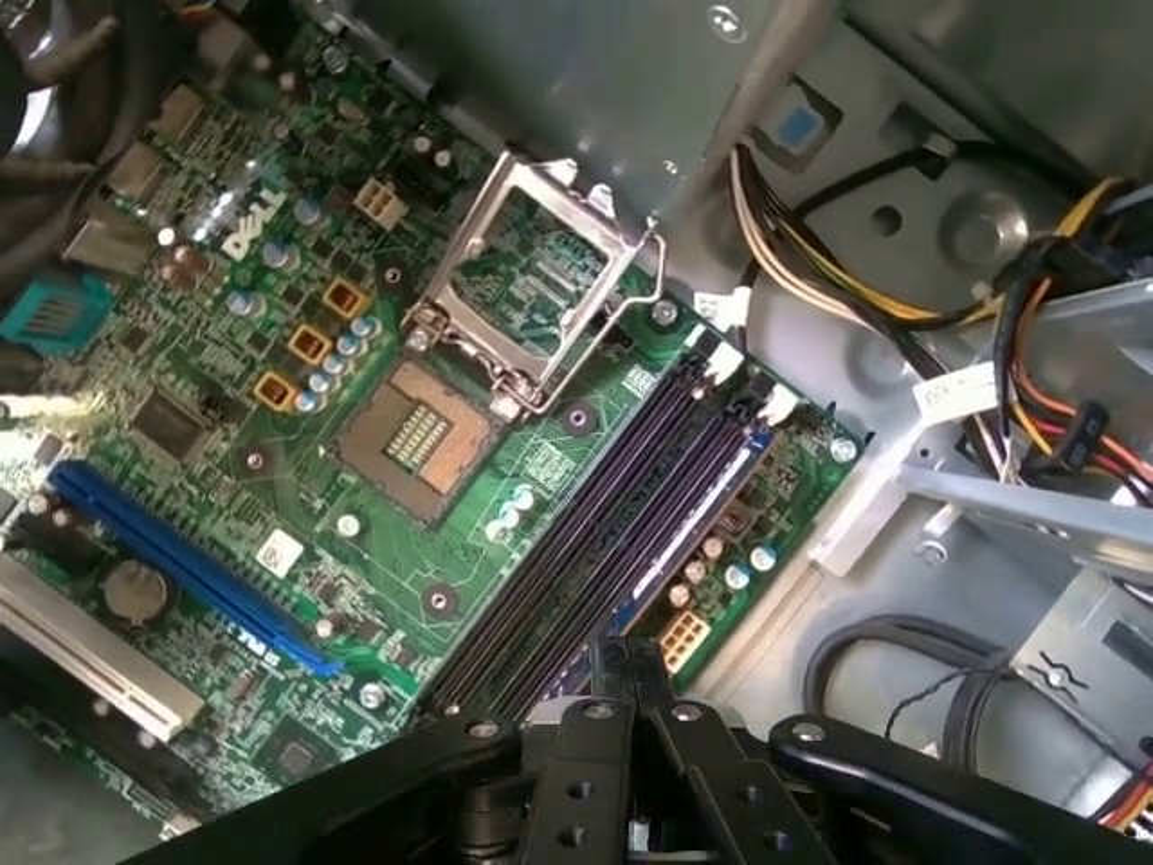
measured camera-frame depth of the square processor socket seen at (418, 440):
9.0 inches
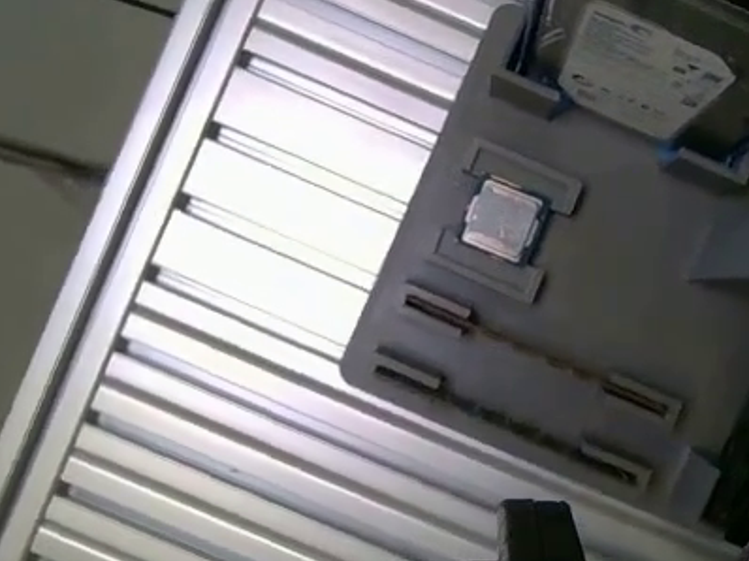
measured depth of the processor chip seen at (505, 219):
14.0 inches
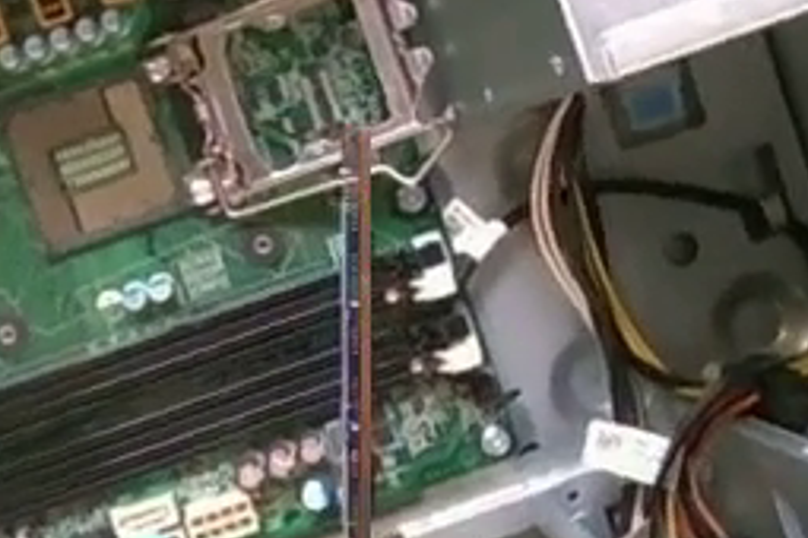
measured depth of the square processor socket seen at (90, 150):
13.6 inches
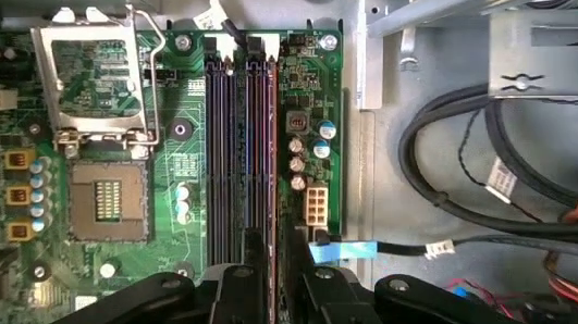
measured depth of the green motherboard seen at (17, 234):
8.5 inches
